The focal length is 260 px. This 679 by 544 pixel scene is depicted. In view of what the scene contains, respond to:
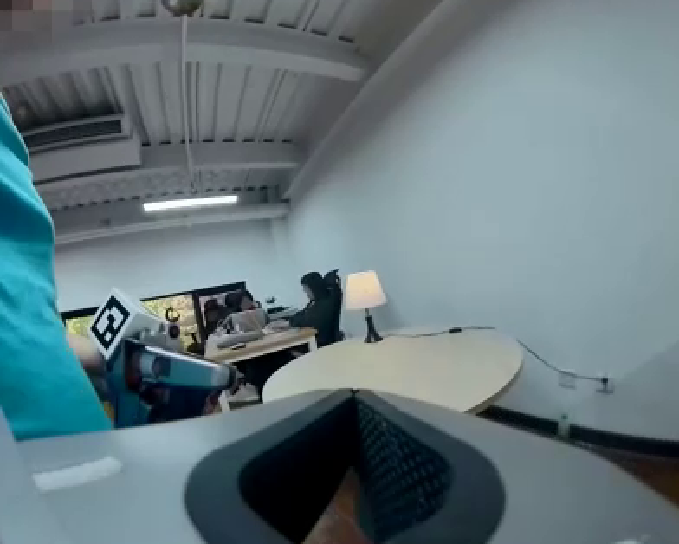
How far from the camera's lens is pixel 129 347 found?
0.26m

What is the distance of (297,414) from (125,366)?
297 mm

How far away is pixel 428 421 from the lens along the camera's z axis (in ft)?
0.26

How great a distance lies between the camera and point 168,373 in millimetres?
250

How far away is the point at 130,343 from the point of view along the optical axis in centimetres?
26.3

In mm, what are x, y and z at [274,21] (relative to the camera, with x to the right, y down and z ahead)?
(-641, -2257, 1781)

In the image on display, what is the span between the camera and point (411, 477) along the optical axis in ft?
0.23

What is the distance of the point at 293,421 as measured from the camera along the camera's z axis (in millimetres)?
80

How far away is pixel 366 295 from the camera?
139.7cm

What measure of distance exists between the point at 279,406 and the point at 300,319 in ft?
7.98

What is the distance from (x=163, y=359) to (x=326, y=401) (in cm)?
24.6

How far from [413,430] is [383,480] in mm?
31

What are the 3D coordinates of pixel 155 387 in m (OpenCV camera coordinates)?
(-0.206, 0.130, 0.253)

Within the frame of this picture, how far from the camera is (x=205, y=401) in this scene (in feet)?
0.84

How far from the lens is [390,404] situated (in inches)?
3.70

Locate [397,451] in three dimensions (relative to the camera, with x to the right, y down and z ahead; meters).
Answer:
(0.019, 0.061, 0.079)
